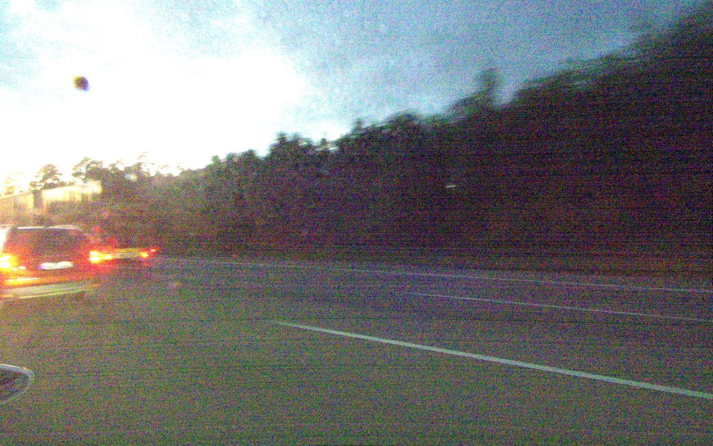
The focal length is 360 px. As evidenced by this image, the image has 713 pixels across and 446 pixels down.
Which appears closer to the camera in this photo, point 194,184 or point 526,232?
point 526,232

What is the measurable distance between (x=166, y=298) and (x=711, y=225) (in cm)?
3405

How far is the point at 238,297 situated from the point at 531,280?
347 inches

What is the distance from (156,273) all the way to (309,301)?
873 centimetres

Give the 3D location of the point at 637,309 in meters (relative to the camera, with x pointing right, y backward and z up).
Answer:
(5.49, -7.14, -1.50)

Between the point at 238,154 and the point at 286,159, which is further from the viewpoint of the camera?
the point at 238,154

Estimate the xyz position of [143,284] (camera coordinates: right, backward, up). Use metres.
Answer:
(-6.28, -10.74, -1.56)

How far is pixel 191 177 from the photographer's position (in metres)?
58.0

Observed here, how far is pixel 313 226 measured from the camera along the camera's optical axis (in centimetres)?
4423

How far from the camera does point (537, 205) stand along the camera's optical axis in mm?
24962

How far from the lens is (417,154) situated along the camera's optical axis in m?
38.1

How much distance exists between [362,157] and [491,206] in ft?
64.3

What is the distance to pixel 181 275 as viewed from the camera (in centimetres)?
1294

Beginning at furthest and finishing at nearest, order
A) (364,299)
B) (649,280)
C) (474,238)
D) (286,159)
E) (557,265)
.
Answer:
(286,159) > (474,238) > (557,265) > (649,280) > (364,299)

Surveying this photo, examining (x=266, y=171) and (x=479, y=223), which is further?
(x=266, y=171)

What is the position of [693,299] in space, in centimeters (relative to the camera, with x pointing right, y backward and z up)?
(764, -828, -151)

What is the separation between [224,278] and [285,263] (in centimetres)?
583

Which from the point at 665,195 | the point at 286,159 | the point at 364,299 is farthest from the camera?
the point at 286,159

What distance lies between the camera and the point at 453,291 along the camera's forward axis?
922cm

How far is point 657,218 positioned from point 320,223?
111 ft

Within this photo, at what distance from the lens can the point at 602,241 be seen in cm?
2249

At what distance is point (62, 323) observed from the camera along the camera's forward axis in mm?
6202

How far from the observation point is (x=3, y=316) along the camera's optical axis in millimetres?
6821
